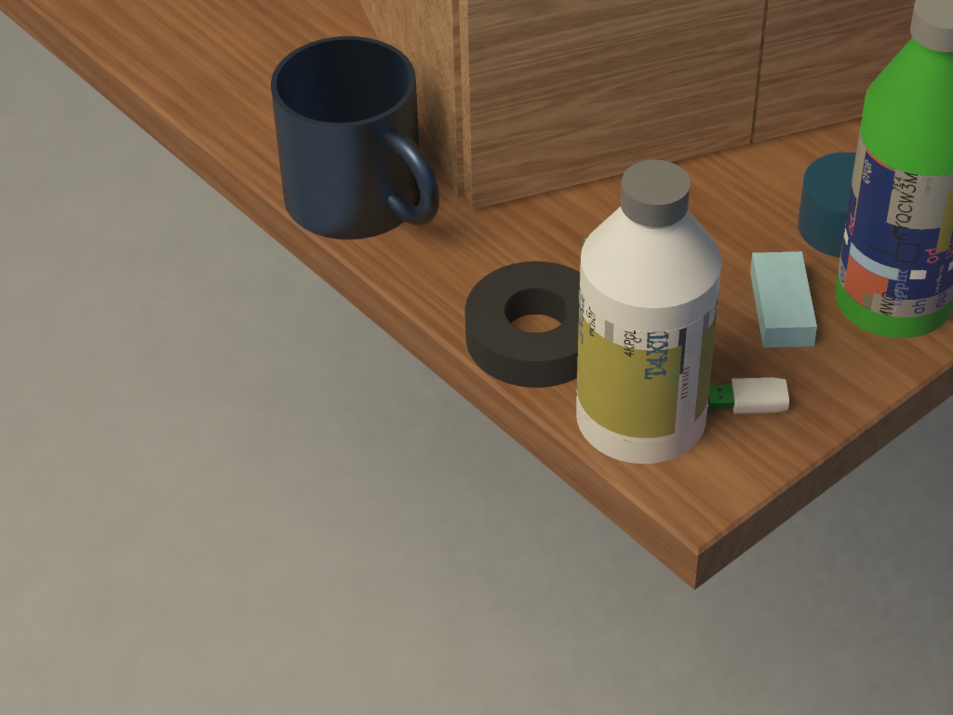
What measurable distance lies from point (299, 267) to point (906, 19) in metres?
1.30

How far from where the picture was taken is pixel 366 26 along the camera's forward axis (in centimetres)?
120.7

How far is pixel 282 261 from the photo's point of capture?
2.32 metres

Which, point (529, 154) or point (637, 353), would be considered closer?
point (637, 353)

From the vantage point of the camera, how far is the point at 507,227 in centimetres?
108.0

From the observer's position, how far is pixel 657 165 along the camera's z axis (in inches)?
34.76

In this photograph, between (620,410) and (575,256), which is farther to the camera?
(575,256)

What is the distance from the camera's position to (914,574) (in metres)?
1.99

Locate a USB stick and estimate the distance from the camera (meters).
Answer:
(751, 396), 0.977 meters

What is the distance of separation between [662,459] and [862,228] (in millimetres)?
152

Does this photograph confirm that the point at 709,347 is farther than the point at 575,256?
No

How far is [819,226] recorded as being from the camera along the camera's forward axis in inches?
41.41

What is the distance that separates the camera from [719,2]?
3.416 ft

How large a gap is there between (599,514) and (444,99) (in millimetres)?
1034

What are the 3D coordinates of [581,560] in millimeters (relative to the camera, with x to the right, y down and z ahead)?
(105, 204, 2009)

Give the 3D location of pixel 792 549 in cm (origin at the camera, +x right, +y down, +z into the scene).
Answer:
(31.8, 19.4, 201.4)

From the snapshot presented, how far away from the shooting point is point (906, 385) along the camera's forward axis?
99.4 centimetres

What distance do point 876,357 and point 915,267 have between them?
0.05 meters
